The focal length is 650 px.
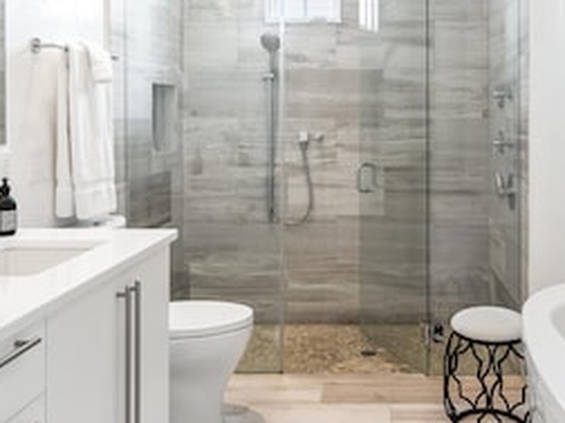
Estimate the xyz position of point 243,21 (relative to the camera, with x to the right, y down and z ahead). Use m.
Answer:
(-0.20, -1.02, 3.43)

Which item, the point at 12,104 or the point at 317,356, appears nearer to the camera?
the point at 12,104

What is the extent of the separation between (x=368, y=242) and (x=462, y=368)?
2.48 feet

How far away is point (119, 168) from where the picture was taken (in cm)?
303

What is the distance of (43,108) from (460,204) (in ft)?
6.20

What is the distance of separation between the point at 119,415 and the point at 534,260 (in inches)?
69.4

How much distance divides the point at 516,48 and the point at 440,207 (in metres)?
0.84

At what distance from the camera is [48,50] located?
225 cm

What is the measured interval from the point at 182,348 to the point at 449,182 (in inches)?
58.8

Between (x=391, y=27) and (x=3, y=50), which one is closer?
(x=3, y=50)

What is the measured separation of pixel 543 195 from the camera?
2.64 m

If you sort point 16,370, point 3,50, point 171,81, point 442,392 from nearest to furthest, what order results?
1. point 16,370
2. point 3,50
3. point 442,392
4. point 171,81

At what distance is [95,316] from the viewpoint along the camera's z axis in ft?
5.25

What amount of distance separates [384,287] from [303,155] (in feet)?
2.62

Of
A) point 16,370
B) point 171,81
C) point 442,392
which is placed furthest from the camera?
point 171,81

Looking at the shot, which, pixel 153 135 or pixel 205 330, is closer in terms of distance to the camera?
pixel 205 330

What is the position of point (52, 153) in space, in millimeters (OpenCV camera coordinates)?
(-773, -213, 2350)

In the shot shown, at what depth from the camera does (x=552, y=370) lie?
159 centimetres

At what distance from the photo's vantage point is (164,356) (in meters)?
2.05

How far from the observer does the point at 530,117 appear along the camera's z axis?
8.64ft

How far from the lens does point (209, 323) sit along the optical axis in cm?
245

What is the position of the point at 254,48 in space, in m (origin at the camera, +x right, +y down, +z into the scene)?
(-0.14, -0.88, 3.43)

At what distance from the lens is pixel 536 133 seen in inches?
104
